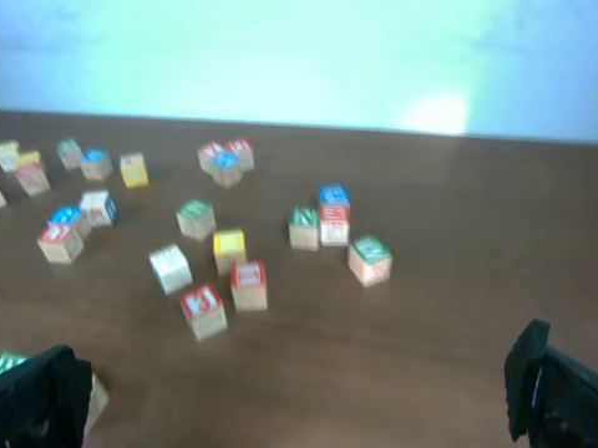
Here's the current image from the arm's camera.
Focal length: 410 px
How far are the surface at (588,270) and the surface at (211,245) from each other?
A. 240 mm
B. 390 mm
B
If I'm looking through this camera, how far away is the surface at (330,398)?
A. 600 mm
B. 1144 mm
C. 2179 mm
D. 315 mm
D
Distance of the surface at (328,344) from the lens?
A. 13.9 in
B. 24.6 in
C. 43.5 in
A
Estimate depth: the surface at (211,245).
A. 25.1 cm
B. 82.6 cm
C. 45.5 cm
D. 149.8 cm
C
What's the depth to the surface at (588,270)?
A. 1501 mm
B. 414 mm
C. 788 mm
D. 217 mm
B
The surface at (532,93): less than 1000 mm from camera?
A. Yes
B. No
A
